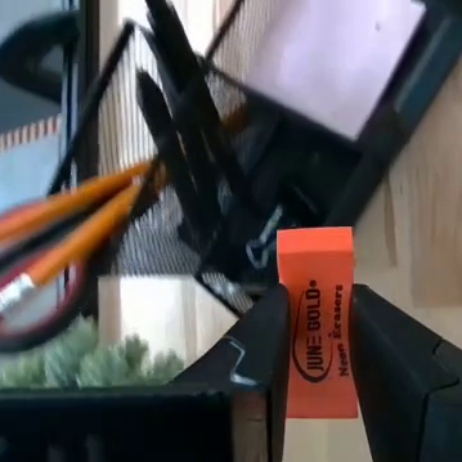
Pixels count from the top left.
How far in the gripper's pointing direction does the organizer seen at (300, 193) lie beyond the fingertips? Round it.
12 cm
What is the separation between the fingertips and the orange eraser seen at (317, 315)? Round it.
1 cm
